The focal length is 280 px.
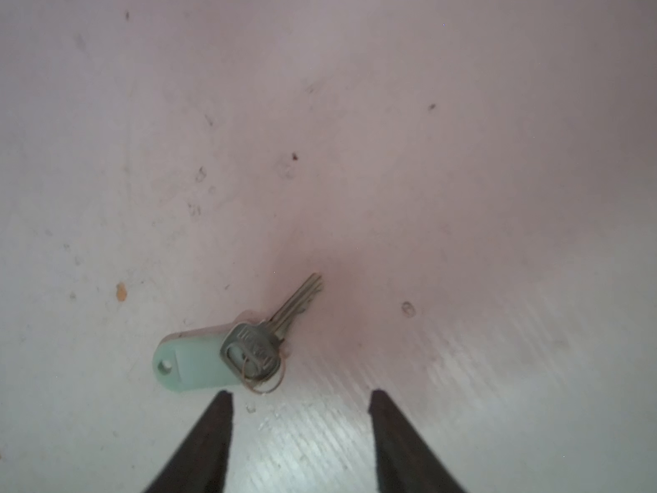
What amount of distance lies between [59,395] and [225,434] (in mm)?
114

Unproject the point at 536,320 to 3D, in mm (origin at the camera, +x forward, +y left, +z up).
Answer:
(114, -77, -26)

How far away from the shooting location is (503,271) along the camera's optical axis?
0.375 feet

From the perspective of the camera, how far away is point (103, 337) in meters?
0.123

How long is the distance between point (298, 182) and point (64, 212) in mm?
115

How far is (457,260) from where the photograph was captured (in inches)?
4.53

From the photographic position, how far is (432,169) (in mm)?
115

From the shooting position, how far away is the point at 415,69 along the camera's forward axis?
114mm

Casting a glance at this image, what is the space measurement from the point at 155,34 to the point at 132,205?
0.072m

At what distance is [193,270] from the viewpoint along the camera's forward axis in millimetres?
120

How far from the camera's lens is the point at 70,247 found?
4.85 inches

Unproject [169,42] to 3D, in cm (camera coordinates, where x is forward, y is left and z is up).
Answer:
(11.9, 7.1, 8.5)

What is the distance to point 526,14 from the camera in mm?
112

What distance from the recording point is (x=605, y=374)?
0.114m

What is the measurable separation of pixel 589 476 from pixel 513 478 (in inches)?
1.01

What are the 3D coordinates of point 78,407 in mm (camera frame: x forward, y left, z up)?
(125, 122, -74)

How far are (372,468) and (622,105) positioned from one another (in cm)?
15.8

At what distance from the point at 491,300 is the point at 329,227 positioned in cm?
6.8
